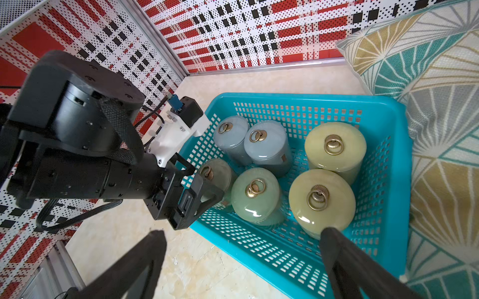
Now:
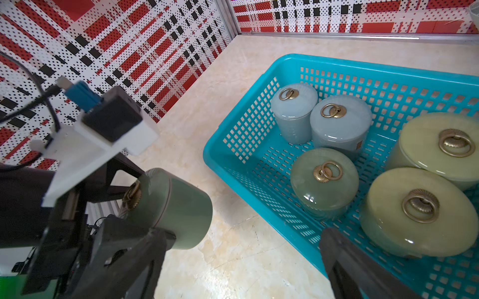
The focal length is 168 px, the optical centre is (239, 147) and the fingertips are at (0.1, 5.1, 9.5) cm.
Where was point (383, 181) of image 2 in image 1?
[295, 185]
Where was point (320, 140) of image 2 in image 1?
[253, 161]
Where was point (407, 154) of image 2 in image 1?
[310, 159]
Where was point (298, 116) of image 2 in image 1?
[236, 144]
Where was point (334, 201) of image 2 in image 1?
[267, 210]
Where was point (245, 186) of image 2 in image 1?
[201, 220]
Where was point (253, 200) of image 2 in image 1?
[208, 232]
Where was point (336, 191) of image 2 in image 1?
[265, 202]
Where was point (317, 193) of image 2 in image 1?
[253, 207]
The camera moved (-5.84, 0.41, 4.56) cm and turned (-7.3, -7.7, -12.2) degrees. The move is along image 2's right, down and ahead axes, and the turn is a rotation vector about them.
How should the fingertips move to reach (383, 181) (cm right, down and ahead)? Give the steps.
Match in image 1: (295, 185)
Lens distortion: small
Corrected for the turn = (295, 185) rotated by (7.3, 7.7, 12.2) degrees = (312, 178)
Shift in x = 312 − 383 = -71 px
Pixels from centre = 312 − 239 = 73 px
Depth = (focal length × move right − pixels from centre × move ahead) ÷ shift = (168 × (-5.84) − 73 × 4.56) ÷ (-71) = (-981.12 − 332.88) ÷ (-71) = -1314 ÷ (-71) = 18.5 cm
Right of the camera ≈ 15.8 cm
Down from the camera ≈ 3.5 cm
Offset = (right, down, depth) − fingertips = (15.8, 3.5, 18.5) − (0.1, 5.1, 9.5) = (15.7, -1.6, 9.0) cm
Between the fingers? no
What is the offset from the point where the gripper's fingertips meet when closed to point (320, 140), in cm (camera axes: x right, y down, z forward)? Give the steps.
Match in image 1: (253, 161)
Lens distortion: small
Corrected for the turn = (253, 161) rotated by (7.3, 7.7, 12.2) degrees = (275, 145)
Shift in x = 275 − 320 = -45 px
Pixels from centre = 275 − 239 = 36 px
Depth = (focal length × move right − pixels from centre × move ahead) ÷ shift = (168 × (-5.84) − 36 × 4.56) ÷ (-45) = (-981.12 − 164.16) ÷ (-45) = -1145.28 ÷ (-45) = 25.5 cm
Right of the camera ≈ 12.2 cm
Down from the camera ≈ -0.9 cm
Offset = (right, down, depth) − fingertips = (12.2, -0.9, 25.5) − (0.1, 5.1, 9.5) = (12.1, -6.0, 16.0) cm
Between the fingers? no
